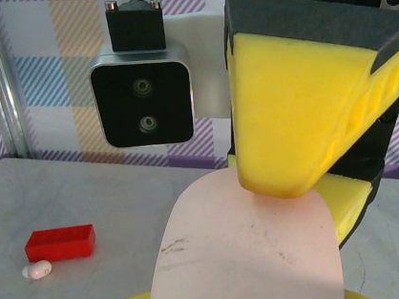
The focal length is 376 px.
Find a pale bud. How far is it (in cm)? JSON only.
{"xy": [37, 271], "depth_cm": 37.0}
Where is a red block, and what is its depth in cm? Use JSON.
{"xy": [60, 241], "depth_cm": 39.5}
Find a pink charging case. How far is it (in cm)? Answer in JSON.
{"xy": [248, 280], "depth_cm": 7.5}
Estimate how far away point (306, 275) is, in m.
0.076
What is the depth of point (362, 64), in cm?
8.1
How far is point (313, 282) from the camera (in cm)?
7.5
